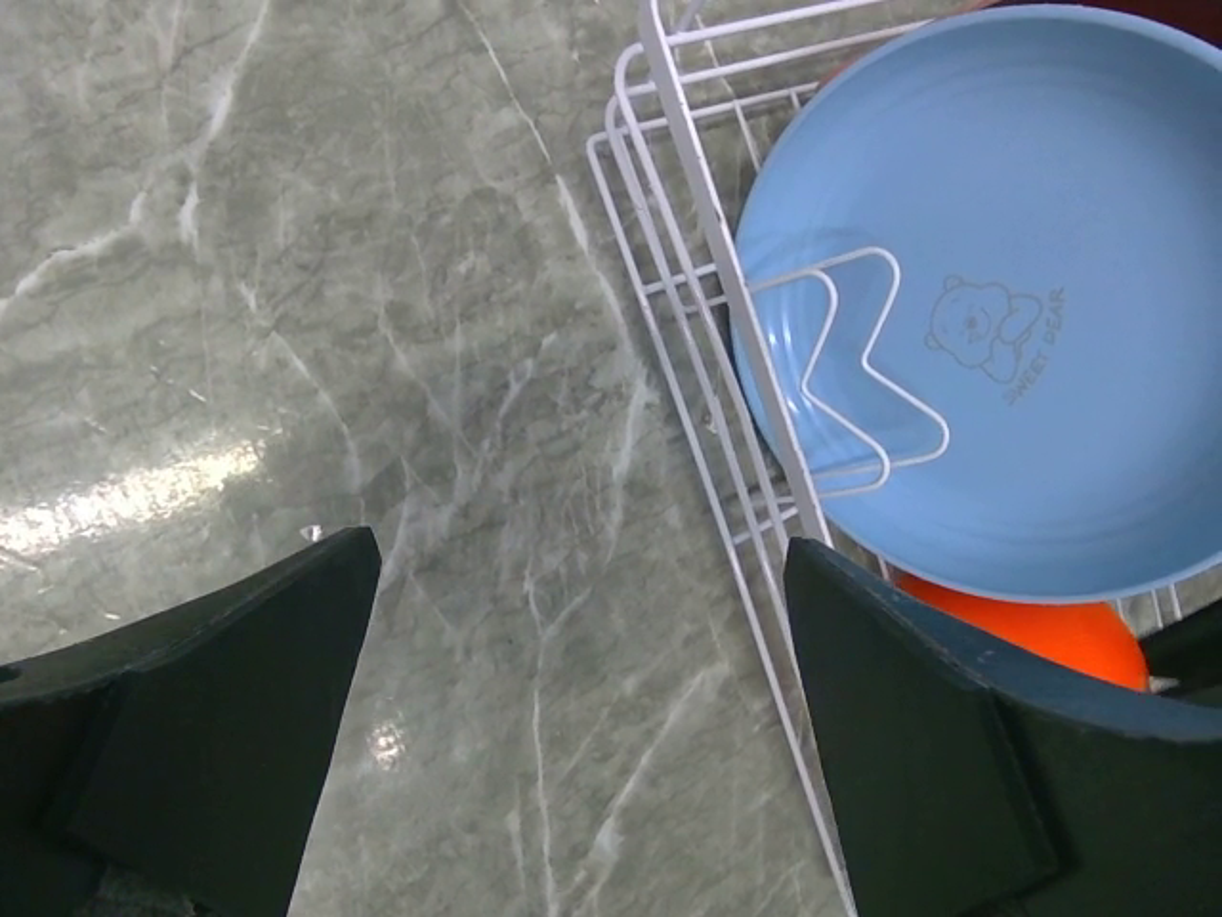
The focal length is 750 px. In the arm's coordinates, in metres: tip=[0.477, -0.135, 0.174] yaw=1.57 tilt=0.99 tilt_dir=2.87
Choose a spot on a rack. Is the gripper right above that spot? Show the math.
Rack: pixel (707, 96)
Going straight down, the gripper lands at: (447, 527)
Offset right in the image ≈ 0.112 m
Offset up in the image ≈ 0.194 m
Image right, in the arm's axes = (cos(yaw), sin(yaw)) = (cos(1.57), sin(1.57)) = (0.001, 1.000)
Image up, in the arm's axes = (-sin(yaw), cos(yaw)) = (-1.000, 0.001)
Move = offset right * image right + offset up * image up = 0.112 * (0.001, 1.000) + 0.194 * (-1.000, 0.001) = (-0.194, 0.112) m
Goal = tip + move = (0.477, -0.135) + (-0.194, 0.112) = (0.283, -0.023) m
Distance to move = sqrt((-0.194)^2 + 0.112^2) = 0.224 m
Lined up (within 0.02 m)? 0.224 >= 0.02, so no
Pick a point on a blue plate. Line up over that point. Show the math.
Blue plate: pixel (1028, 153)
Going straight down, the gripper lands at: (447, 527)
Offset right in the image ≈ 0.159 m
Offset up in the image ≈ 0.122 m
Image right, in the arm's axes = (cos(yaw), sin(yaw)) = (cos(1.57), sin(1.57)) = (0.001, 1.000)
Image up, in the arm's axes = (-sin(yaw), cos(yaw)) = (-1.000, 0.001)
Move = offset right * image right + offset up * image up = 0.159 * (0.001, 1.000) + 0.122 * (-1.000, 0.001) = (-0.122, 0.159) m
Goal = tip + move = (0.477, -0.135) + (-0.122, 0.159) = (0.355, 0.024) m
Distance to move = sqrt((-0.122)^2 + 0.159^2) = 0.200 m
Lined up before moving (within 0.02 m)? 0.200 >= 0.02, so no
